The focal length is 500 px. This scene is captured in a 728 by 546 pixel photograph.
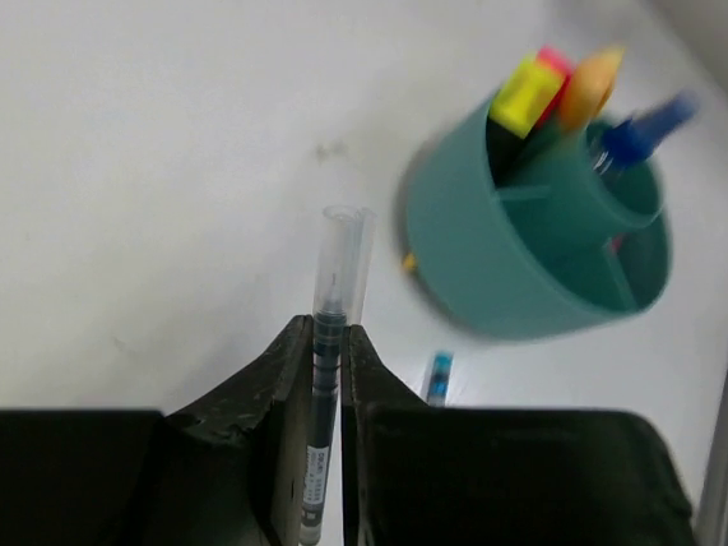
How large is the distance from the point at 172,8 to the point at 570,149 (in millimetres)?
254

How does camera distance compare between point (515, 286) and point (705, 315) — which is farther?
point (705, 315)

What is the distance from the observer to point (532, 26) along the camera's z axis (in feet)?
1.643

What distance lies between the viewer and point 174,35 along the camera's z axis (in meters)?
0.304

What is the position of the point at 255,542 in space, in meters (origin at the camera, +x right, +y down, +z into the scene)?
(-0.015, 0.038, 0.070)

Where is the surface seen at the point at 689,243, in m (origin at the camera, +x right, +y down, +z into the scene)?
(0.322, -0.030, 0.503)

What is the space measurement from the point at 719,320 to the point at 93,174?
0.538m

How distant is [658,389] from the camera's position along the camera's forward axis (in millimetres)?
406

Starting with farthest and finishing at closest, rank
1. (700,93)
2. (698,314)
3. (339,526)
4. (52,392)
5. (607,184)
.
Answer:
1. (700,93)
2. (698,314)
3. (607,184)
4. (339,526)
5. (52,392)

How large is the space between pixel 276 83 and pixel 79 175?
0.139 m

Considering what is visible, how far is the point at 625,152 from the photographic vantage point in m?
0.257

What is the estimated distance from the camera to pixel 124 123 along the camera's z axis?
0.886ft

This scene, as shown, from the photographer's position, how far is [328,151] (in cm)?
33.0

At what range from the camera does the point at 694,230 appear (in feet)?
1.689

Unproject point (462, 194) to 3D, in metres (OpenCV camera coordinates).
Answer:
(0.051, -0.041, 0.264)

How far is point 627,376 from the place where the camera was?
1.290 ft

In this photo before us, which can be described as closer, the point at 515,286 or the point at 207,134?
the point at 515,286

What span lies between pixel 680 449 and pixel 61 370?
0.432 m

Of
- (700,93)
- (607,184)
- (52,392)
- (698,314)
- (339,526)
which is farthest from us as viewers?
(700,93)

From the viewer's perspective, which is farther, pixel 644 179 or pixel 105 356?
pixel 644 179

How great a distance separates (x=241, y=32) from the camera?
0.329 m

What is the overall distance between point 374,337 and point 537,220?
0.373 ft

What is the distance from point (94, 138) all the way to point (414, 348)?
8.51 inches
